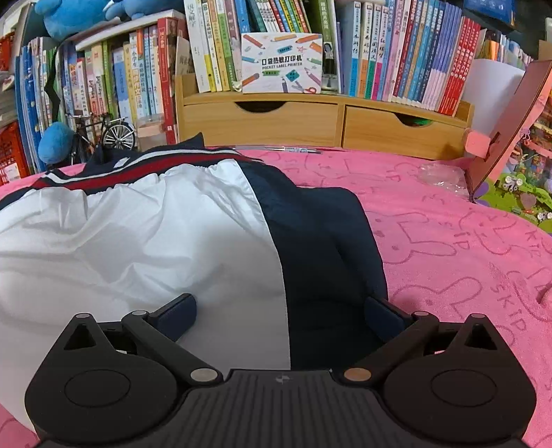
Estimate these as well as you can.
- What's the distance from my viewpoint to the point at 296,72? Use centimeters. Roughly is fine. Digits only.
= 32
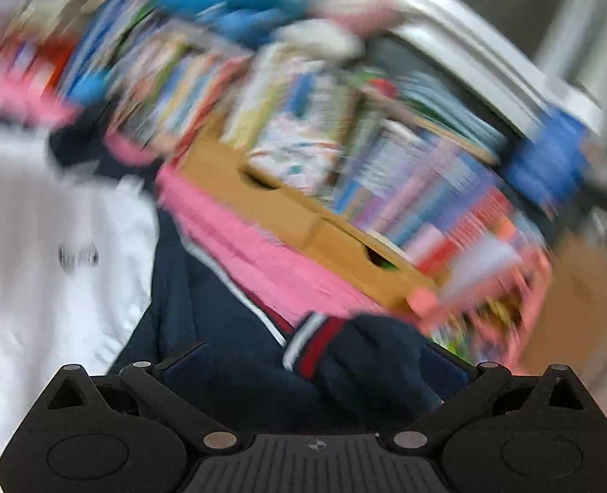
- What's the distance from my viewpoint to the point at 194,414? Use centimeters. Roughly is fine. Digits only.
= 6
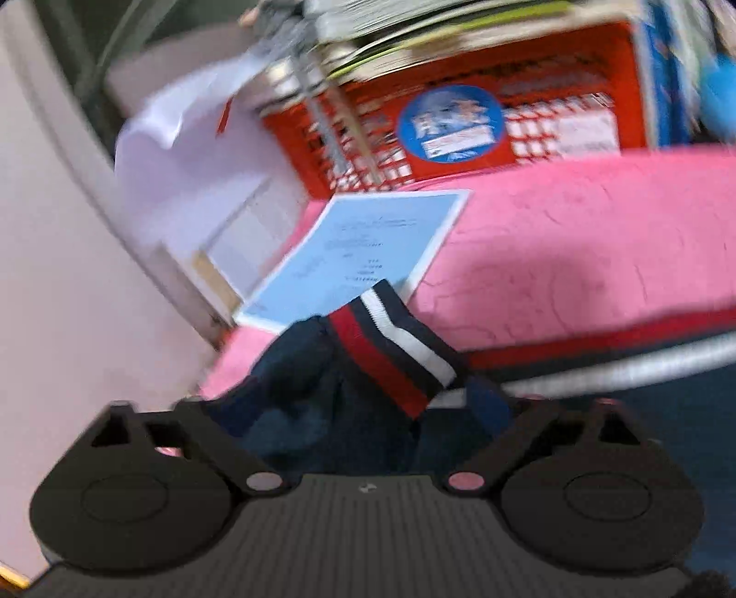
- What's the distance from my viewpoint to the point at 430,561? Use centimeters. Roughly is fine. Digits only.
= 4
